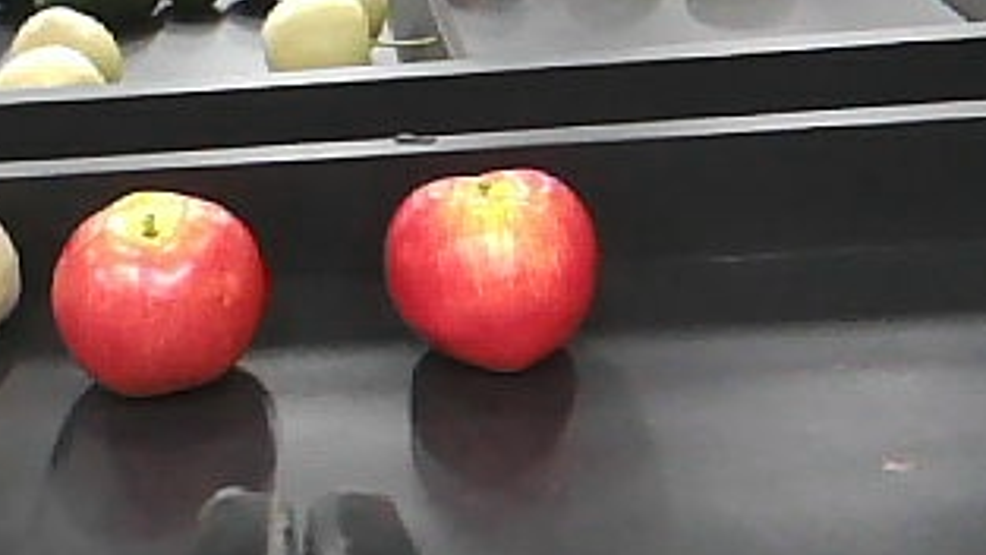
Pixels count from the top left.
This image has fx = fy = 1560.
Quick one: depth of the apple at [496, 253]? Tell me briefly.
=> Around 27.2 in.
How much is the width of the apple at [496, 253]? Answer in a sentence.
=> I'd say 3.8 in.
